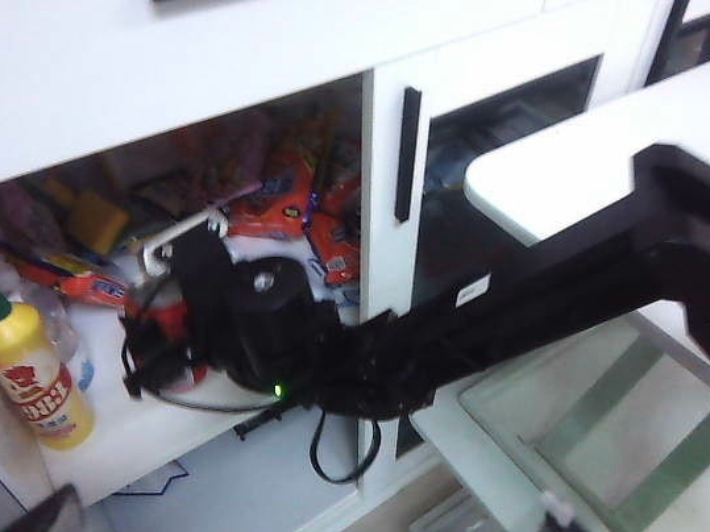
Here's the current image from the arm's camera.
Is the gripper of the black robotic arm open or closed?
It cannot be determined clearly.
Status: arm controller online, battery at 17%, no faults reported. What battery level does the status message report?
17%
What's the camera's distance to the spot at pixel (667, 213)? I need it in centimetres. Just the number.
28.7
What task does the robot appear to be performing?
The robot arm appears to be handling a red cylindrical object at a cabinet shelf.
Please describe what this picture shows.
A black robotic arm reaches into an open white cabinet holding a yellow bottle, a red cylindrical object and assorted colourful packages, with a white tabletop to the right.
